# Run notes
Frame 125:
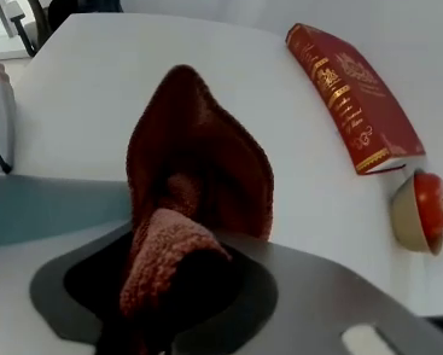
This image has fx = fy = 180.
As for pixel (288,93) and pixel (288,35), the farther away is pixel (288,35).
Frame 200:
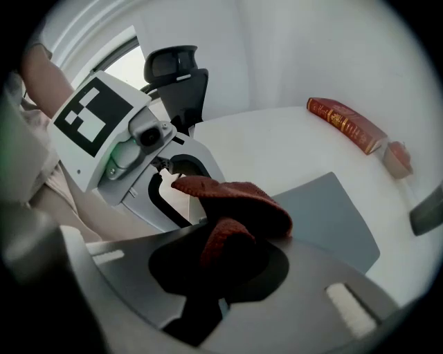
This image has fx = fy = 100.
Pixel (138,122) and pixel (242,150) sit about 0.186 meters from each other.
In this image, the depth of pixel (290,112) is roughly 0.310 meters.
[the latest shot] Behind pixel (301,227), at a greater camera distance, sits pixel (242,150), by 0.117 meters.
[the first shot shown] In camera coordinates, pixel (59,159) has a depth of 0.116 meters.
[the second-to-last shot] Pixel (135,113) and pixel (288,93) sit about 0.214 meters from each other.
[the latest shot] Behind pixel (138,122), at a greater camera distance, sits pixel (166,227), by 0.023 meters.
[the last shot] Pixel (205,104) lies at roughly 1.123 meters from the camera.
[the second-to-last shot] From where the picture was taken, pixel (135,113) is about 0.158 meters away.
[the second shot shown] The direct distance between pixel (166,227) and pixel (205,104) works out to 1.369 meters.
